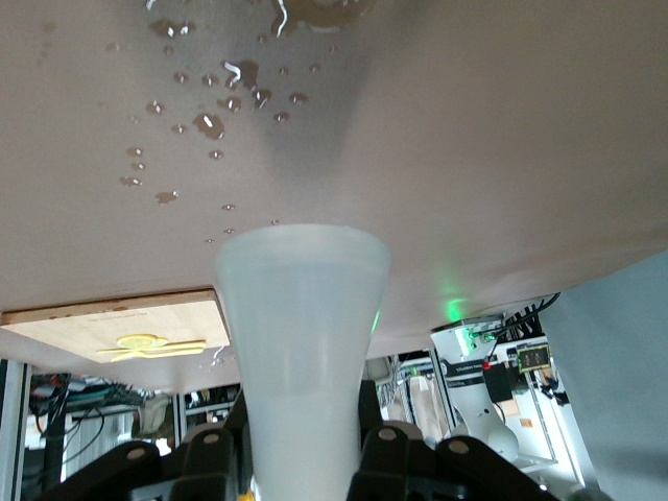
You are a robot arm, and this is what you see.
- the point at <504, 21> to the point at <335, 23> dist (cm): 9
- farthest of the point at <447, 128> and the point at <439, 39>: point at <447, 128>
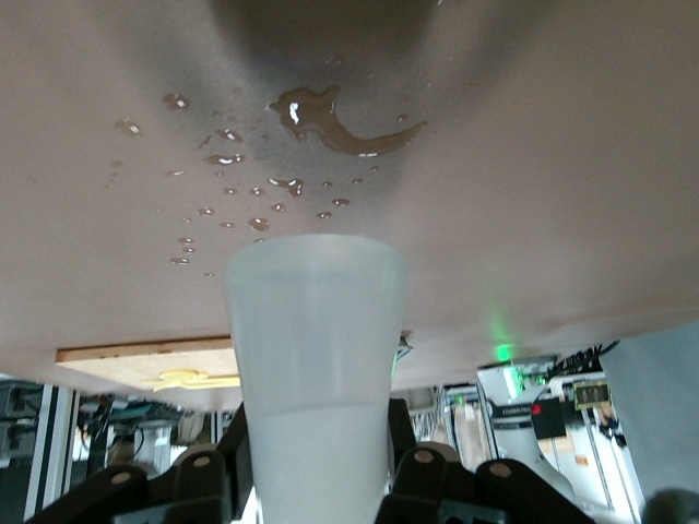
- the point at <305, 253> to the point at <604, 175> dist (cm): 22
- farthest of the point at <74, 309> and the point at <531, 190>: point at <74, 309>
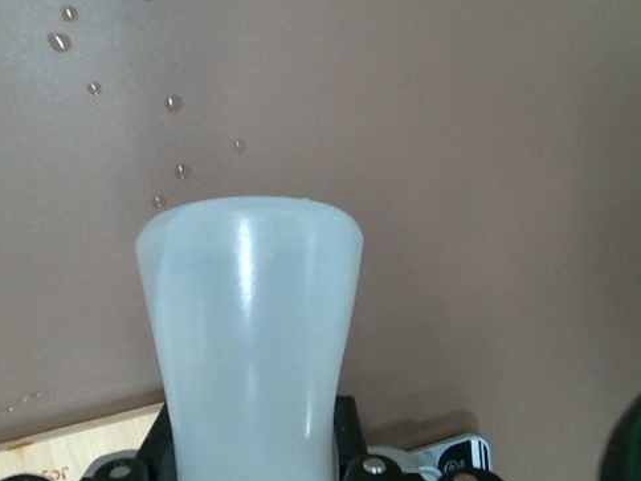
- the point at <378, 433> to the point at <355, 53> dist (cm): 31
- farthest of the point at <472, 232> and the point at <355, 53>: point at <472, 232>
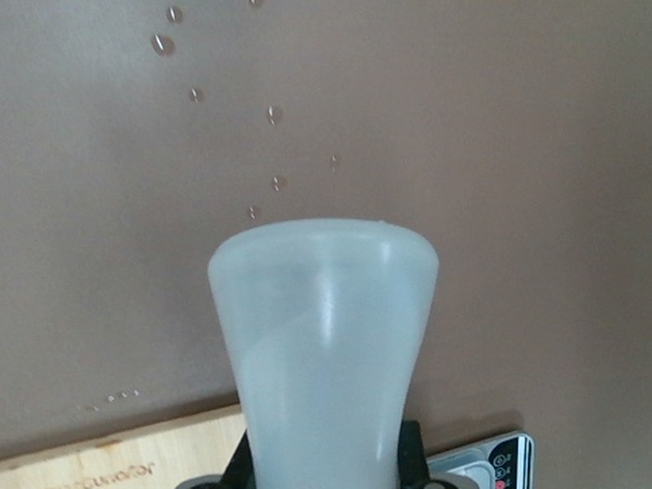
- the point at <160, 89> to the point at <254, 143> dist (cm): 7
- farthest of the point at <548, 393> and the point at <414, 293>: point at <548, 393>
